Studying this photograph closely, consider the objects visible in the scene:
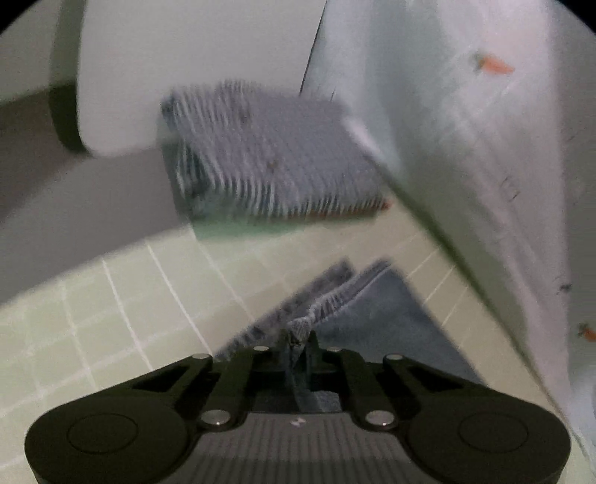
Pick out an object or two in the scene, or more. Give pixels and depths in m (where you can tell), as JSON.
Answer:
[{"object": "green grid mat", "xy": [123, 298], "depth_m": 0.181}, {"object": "pale carrot-print sheet", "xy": [484, 148], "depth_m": 0.298}, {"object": "jeans", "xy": [376, 309]}]

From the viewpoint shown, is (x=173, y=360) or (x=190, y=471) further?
(x=173, y=360)

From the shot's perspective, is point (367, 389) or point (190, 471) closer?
point (190, 471)

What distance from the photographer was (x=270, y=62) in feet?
1.14

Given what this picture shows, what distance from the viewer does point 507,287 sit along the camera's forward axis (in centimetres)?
35.3

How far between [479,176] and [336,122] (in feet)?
0.72

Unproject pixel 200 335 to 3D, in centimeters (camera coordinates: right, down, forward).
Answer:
(-6.8, 4.3, 18.8)

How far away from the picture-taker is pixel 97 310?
168mm

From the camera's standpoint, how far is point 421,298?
281 mm

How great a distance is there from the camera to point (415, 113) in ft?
1.18

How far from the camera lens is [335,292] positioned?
24.5 cm

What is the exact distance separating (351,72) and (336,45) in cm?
6.1

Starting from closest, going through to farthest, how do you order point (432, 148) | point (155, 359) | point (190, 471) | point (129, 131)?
1. point (190, 471)
2. point (155, 359)
3. point (129, 131)
4. point (432, 148)

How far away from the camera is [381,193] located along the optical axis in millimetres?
332

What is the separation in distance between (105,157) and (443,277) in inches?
17.36

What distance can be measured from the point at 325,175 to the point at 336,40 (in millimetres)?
322

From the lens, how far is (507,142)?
0.888ft

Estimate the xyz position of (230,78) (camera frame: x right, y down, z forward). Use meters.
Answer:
(-0.097, -0.290, 0.331)
